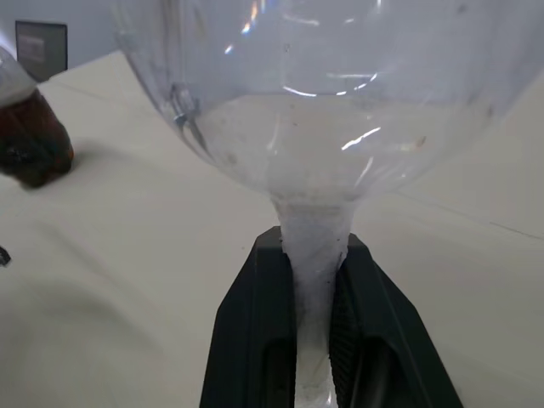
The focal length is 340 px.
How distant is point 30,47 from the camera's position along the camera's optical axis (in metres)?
0.863

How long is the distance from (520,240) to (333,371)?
0.160 m

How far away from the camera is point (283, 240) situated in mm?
73

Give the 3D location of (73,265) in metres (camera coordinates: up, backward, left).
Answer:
(-0.041, -0.220, 0.129)

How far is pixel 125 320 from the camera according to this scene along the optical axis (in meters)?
0.180

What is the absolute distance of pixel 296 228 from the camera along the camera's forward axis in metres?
0.070

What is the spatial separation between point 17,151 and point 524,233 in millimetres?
376

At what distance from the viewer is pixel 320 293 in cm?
7.4

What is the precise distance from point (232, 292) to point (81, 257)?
0.197m

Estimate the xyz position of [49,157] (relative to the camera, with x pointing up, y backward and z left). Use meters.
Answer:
(0.043, -0.305, 0.201)

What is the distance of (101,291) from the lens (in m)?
0.199

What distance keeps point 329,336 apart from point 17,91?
31.6cm

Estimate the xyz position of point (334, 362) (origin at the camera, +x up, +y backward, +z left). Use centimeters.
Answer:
(-3.5, -7.4, -1.5)

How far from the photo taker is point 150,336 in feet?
0.556

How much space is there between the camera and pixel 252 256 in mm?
76

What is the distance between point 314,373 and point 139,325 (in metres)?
0.127

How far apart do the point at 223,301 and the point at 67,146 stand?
32.2cm

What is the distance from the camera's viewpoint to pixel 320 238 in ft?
0.228
